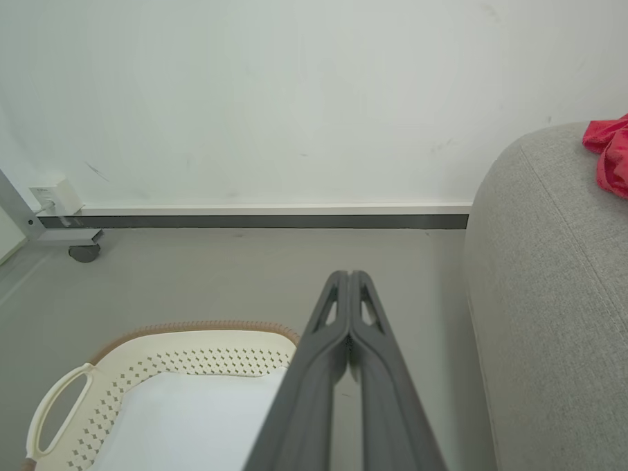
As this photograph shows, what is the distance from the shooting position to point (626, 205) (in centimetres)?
23.7

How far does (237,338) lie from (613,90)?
2.401 feet

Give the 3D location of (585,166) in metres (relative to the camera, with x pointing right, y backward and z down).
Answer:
(0.255, -0.293, -0.067)

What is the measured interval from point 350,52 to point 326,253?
400 mm

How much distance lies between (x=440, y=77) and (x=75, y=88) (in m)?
0.741

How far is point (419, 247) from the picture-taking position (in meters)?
0.740

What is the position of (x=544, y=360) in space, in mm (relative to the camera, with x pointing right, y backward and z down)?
(172, -228, 93)

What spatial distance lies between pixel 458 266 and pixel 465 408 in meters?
0.302

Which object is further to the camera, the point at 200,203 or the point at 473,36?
the point at 200,203

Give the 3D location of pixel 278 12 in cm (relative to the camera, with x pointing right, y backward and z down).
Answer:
(-5.8, -59.0, -37.1)

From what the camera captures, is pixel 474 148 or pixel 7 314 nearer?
pixel 474 148

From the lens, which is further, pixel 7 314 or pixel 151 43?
pixel 7 314

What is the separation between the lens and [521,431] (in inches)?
9.69

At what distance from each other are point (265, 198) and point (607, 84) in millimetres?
707

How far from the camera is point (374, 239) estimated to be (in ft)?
2.588

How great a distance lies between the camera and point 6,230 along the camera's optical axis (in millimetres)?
827

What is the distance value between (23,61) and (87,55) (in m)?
0.162

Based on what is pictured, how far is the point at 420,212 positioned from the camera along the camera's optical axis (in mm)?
746

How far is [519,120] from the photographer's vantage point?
593 mm

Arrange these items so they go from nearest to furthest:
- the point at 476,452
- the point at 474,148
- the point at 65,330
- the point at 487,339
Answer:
the point at 487,339
the point at 476,452
the point at 474,148
the point at 65,330

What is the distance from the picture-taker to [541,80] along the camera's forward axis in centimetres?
54.7

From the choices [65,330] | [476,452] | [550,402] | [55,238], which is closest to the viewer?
[550,402]

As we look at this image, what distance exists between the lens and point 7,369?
0.660 m
